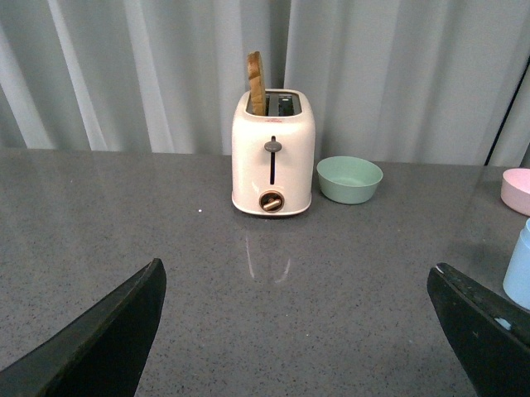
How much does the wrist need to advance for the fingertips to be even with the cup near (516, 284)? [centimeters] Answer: 22.3 centimeters along the approach axis.
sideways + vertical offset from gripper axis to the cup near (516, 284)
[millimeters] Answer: You'd move 304 millimeters to the right and 222 millimeters down.
